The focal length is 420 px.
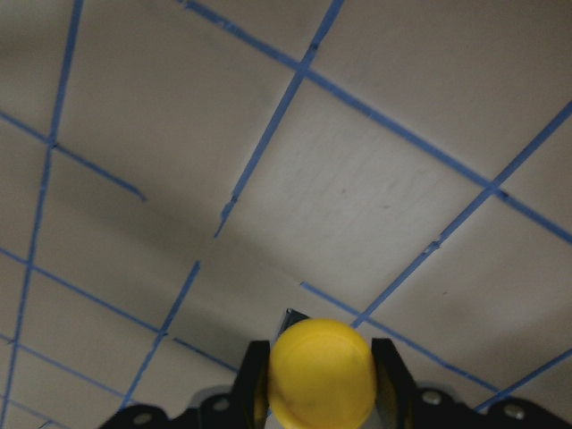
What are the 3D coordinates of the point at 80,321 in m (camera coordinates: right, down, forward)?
(-0.359, 0.185, 0.720)

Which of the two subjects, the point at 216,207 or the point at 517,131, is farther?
the point at 216,207

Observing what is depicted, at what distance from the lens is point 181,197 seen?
1.757 ft

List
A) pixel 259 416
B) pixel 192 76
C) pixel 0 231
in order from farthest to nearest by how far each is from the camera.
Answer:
pixel 0 231 > pixel 192 76 > pixel 259 416

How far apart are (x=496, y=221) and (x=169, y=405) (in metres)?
0.69

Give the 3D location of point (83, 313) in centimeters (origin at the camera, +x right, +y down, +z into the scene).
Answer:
(-34.8, 16.8, 70.6)

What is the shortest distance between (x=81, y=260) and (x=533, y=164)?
0.62 meters

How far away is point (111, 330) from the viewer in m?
0.72

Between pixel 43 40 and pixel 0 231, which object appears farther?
pixel 0 231

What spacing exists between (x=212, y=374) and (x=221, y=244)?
0.965 ft

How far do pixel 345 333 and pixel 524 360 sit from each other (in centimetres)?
54.9

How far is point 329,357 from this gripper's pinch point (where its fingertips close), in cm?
2.1

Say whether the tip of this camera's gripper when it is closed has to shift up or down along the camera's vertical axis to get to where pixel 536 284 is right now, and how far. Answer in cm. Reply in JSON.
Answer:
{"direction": "down", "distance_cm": 2.8}

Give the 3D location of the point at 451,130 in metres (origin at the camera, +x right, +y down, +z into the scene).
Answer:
(0.167, -0.086, 0.424)

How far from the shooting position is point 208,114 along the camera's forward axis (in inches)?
18.39

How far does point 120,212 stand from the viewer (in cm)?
56.9

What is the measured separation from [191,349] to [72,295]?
0.21 metres

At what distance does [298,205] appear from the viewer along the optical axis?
507mm

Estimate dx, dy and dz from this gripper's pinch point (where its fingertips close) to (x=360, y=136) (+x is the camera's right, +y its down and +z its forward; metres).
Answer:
(0.066, -0.142, 0.286)

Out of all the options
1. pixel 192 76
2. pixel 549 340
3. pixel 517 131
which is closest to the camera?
pixel 517 131

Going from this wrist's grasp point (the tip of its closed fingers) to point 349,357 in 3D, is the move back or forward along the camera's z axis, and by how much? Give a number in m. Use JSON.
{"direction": "back", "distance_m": 0.018}

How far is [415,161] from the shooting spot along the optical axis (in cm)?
44.9

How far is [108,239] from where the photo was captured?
602 mm

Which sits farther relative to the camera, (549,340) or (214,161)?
(549,340)

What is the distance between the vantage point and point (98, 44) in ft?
1.47

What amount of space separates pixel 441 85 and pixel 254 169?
0.22m

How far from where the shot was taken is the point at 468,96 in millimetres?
403
